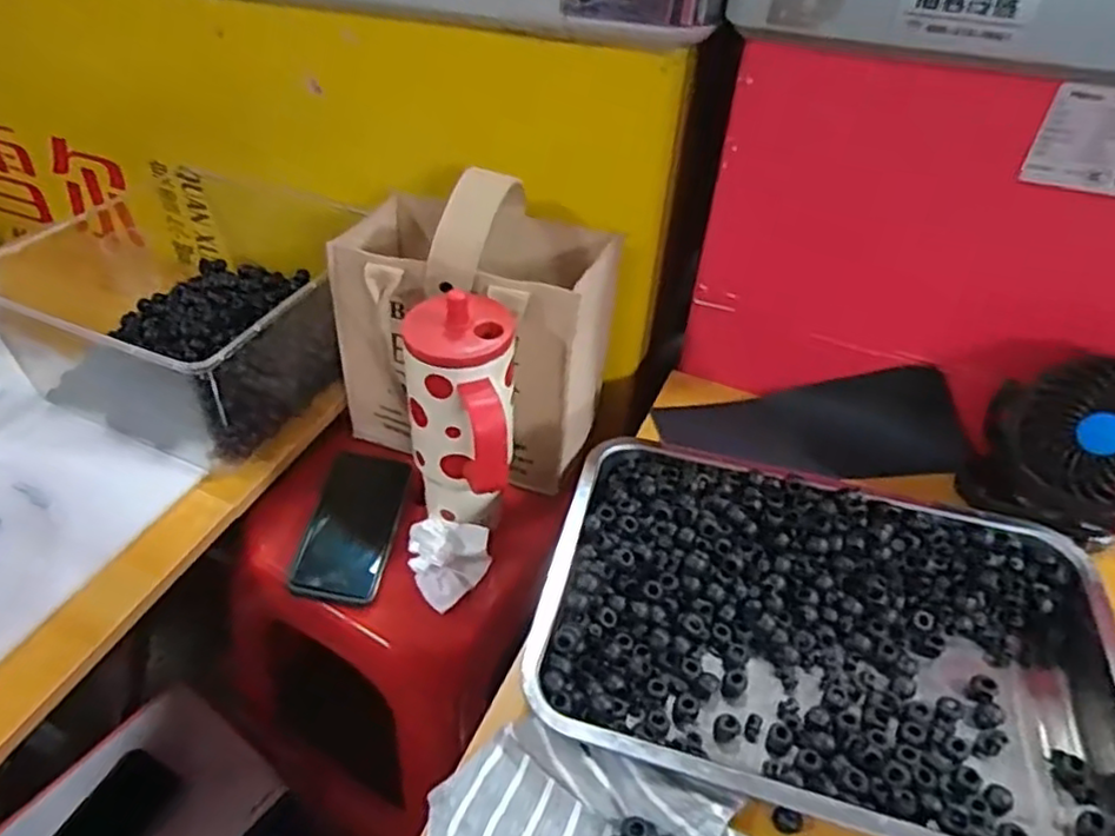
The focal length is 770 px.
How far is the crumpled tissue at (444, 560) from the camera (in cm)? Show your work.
Opposite edges: (443, 518), (443, 614)
Actual span: about 8.1 cm
Span in pixels = 614 - 518 = 96 px
Distance = focal length * actual span / span in pixels = 770 * 8.1 / 96 = 65.0 cm
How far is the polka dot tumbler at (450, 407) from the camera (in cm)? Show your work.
Opposite edges: (458, 289), (458, 524)
Actual span: about 18.7 cm
Span in pixels = 524 - 289 = 235 px
Distance = focal length * actual span / span in pixels = 770 * 18.7 / 235 = 61.3 cm
